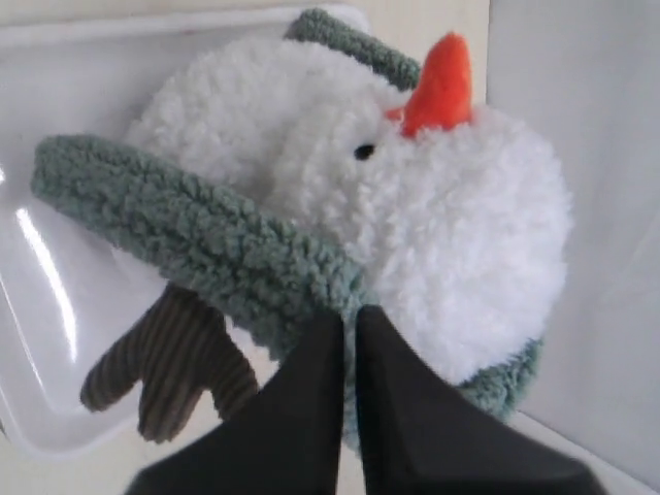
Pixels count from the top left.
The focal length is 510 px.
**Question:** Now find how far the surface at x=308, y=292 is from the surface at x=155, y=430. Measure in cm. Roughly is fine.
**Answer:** 6 centimeters

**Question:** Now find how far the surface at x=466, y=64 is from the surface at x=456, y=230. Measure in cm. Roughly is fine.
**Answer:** 5 centimeters

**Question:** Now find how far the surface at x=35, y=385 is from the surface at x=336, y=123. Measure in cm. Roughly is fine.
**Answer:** 20 centimeters

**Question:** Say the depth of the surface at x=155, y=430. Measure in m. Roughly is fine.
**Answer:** 0.15 meters

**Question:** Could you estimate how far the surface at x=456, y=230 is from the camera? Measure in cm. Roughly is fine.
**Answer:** 14 centimeters

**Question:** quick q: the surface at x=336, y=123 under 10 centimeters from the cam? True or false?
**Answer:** False

